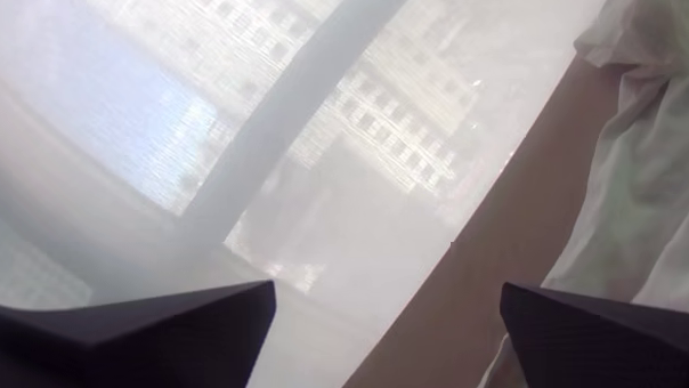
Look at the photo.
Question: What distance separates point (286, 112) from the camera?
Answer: ~15.0 in.

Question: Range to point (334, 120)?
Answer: ~15.3 in.

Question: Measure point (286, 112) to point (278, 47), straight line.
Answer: ~2.6 in.

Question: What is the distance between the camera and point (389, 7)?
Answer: ~14.9 in.

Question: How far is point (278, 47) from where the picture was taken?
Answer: ~14.4 in.

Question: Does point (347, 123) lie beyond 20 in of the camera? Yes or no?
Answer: No.

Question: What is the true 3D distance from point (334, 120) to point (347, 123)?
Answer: ~0.5 in.

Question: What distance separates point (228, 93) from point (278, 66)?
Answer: ~2.2 in.

